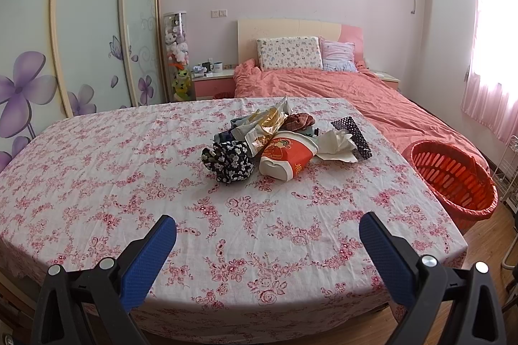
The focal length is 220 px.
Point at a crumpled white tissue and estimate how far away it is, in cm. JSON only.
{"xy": [336, 145], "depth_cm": 37.8}
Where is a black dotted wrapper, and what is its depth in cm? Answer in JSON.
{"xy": [355, 135], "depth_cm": 39.5}
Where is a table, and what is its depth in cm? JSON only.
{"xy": [91, 178], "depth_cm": 32.8}
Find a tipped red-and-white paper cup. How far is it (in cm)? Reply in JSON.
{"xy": [287, 156], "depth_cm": 33.9}
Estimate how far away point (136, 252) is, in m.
0.07
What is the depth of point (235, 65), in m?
2.35
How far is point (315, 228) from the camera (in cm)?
26.9
